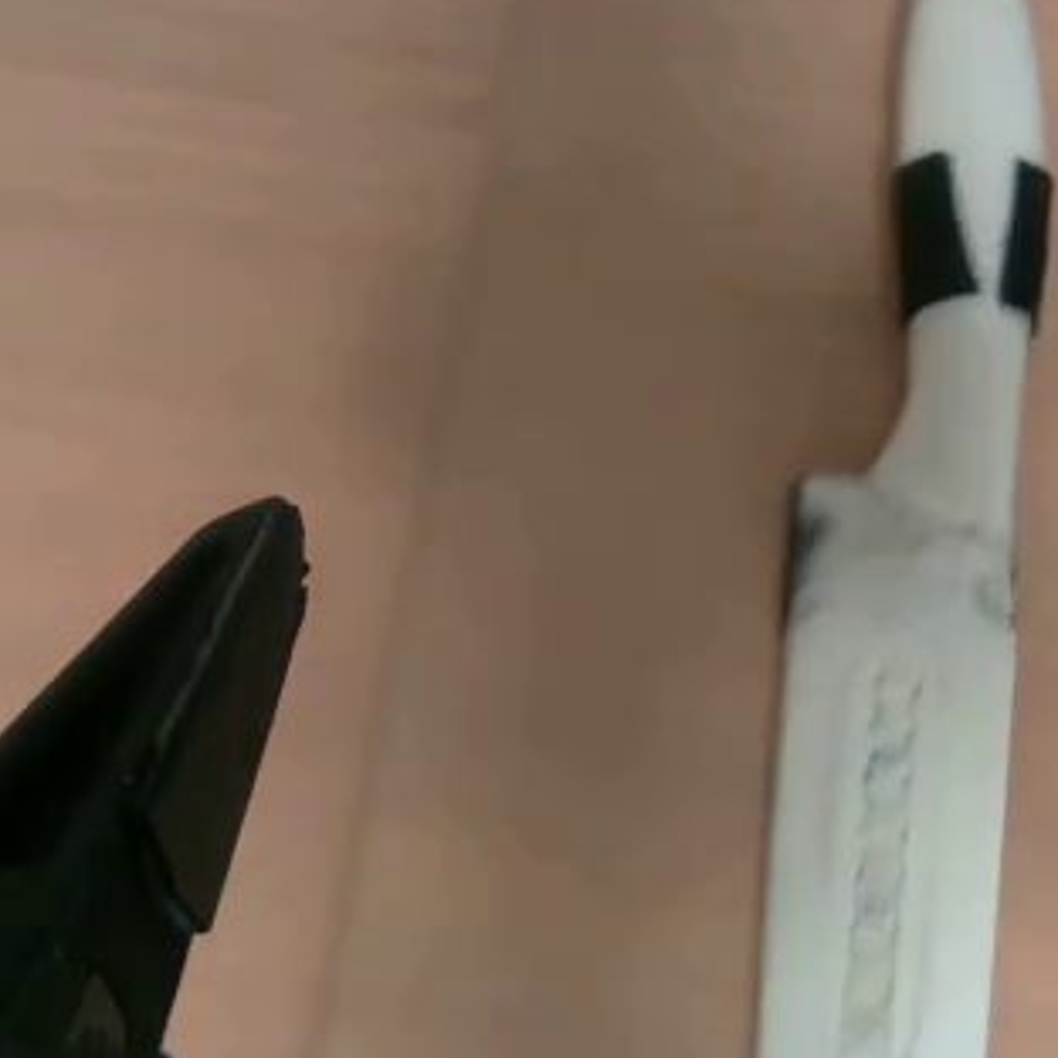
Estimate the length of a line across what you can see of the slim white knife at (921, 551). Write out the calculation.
Physical size: about 4.9 cm
Endpoints: (793, 542), (1013, 559)
Size in the image = sqrt((1013 - 793)^2 + (559 - 542)^2) = 221 px
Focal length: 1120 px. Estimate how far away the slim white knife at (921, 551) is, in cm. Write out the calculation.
Depth = focal length * physical size / size in the image = 1120 * 4.9 / 221 = 24.8 cm
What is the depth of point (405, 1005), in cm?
22.6
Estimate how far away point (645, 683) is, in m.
0.241
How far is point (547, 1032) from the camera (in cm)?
22.6
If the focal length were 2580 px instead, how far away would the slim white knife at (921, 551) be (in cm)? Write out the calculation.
Depth = focal length * physical size / size in the image = 2580 * 4.9 / 221 = 57.2 cm
